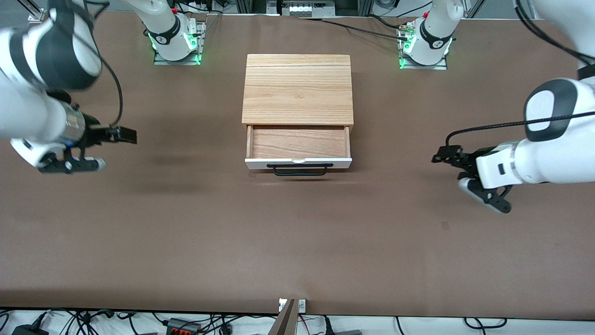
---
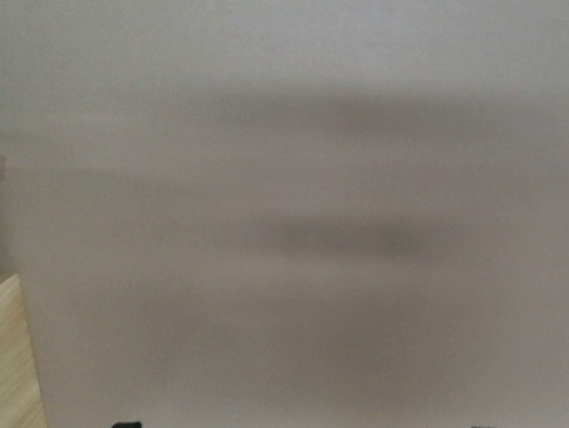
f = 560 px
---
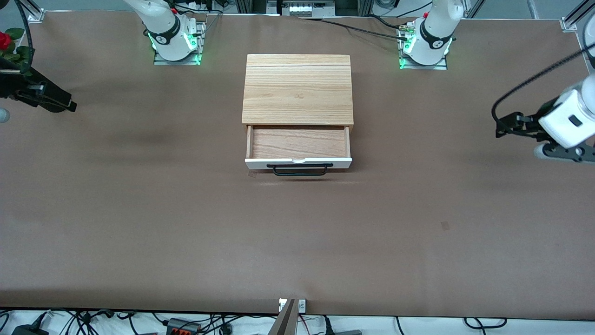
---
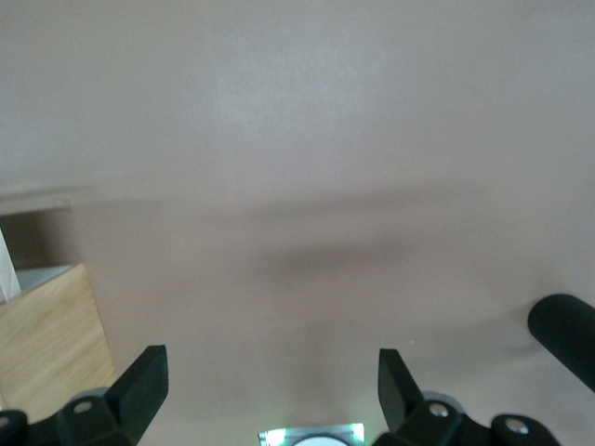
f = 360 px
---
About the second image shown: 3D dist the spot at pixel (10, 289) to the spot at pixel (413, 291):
14.0 inches
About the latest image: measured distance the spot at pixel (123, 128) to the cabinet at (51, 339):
12.8 inches
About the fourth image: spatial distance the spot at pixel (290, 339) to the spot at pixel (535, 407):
17.9 inches
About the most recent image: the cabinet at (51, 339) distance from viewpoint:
20.1 inches
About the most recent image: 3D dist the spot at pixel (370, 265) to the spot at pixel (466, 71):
12.5 inches
